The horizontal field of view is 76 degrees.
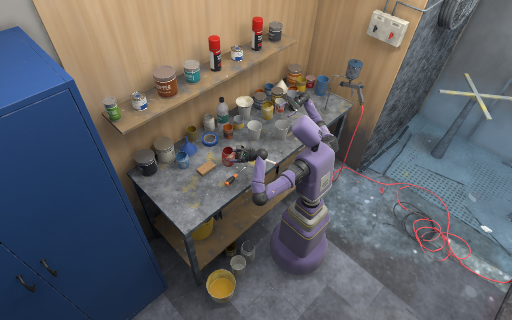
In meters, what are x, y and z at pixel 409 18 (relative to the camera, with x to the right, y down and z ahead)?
(0.972, -0.896, 2.076)

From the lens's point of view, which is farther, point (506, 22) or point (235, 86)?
point (506, 22)

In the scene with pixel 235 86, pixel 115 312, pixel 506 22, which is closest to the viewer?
pixel 115 312

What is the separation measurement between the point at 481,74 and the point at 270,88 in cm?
208.9

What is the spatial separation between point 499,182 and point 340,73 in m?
1.922

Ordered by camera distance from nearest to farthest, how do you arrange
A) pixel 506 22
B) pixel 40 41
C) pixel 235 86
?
1. pixel 40 41
2. pixel 235 86
3. pixel 506 22

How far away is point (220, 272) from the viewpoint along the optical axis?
2349 millimetres

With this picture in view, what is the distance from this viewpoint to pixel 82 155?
119.6 centimetres

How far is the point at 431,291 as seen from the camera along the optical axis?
2423mm

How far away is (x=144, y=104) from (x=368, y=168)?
227.4 cm

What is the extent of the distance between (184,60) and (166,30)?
221mm

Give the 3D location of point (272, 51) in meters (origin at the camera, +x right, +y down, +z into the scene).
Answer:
(0.106, -0.694, 2.097)

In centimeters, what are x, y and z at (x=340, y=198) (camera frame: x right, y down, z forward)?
(75.9, 34.6, 294.5)

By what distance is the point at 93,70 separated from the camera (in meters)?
1.511

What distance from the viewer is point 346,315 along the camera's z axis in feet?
7.517

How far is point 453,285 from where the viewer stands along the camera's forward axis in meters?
2.458

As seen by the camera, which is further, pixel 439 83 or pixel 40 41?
pixel 439 83

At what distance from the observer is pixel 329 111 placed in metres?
2.468

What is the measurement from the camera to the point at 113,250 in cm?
164.5

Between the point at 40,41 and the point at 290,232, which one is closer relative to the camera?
the point at 40,41

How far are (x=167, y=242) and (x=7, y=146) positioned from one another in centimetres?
176.5

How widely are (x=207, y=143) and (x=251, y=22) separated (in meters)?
0.824

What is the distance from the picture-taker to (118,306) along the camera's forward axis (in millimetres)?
1990
